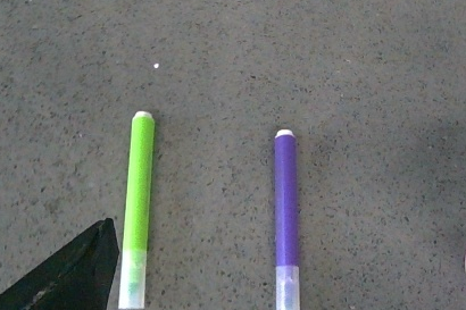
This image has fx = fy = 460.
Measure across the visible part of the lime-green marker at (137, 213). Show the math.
True size ≈ 13.0 cm
Edge pixels: (131, 307), (144, 111)
Size in pixels = √((144 - 131)² + (307 - 111)²) = 196 px
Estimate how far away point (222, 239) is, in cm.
30.6
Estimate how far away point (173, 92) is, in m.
0.345
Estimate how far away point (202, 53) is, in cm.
36.2
